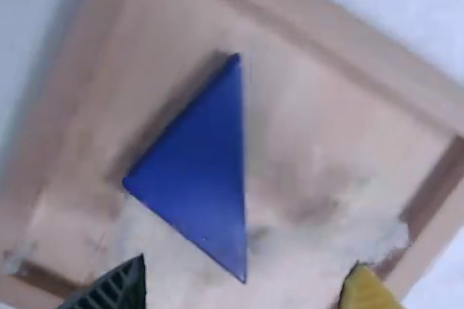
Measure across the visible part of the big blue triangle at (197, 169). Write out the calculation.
Real size ≈ 3.5 cm
Edge pixels: (129, 171), (243, 168)
Size in pixels = √((243 − 129)² + (171 − 168)²) = 114 px
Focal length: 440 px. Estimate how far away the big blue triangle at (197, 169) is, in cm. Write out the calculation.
Depth = focal length × real size / size in pixels = 440 × 3.5 / 114 = 13.5 cm
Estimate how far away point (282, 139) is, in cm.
13.4
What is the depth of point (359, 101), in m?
0.130
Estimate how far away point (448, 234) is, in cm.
14.4
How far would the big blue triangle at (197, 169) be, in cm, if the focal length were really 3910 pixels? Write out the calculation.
Depth = focal length × real size / size in pixels = 3910 × 3.5 / 114 = 120.0 cm
